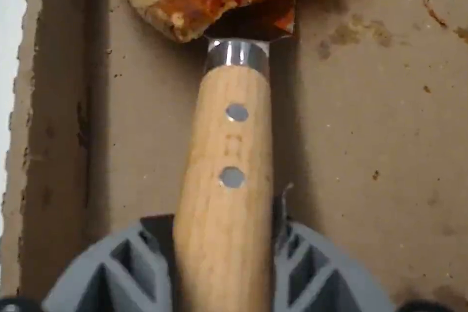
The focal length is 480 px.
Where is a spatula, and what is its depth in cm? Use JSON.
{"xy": [224, 199], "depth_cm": 10.1}
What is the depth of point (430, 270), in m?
0.152
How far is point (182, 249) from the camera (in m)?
0.098
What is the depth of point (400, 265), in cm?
15.4
